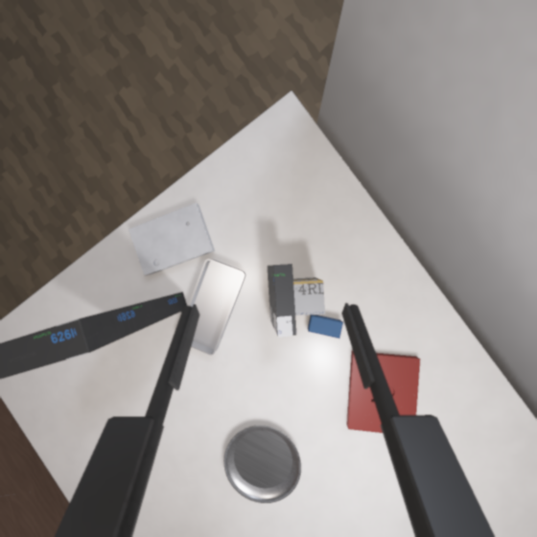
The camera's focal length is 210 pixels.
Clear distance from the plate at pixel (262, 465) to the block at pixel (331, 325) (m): 0.175
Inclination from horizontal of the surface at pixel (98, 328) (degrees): 90
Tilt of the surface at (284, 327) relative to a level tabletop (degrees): 11
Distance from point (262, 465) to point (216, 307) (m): 0.287
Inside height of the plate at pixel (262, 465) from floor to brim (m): 0.010
